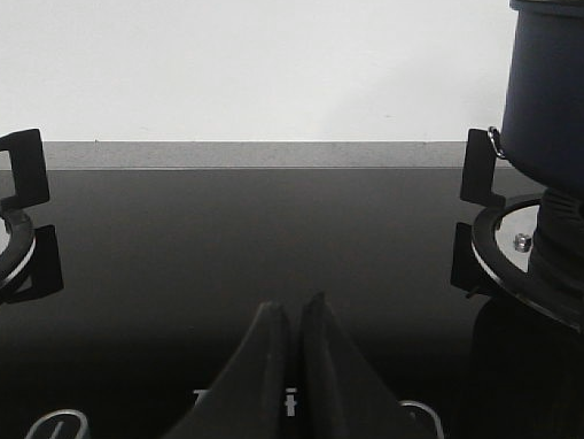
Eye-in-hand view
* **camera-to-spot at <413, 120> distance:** 55 cm
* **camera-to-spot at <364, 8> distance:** 51 cm
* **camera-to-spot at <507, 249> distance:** 33 cm
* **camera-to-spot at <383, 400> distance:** 8 cm
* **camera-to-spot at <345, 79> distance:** 53 cm
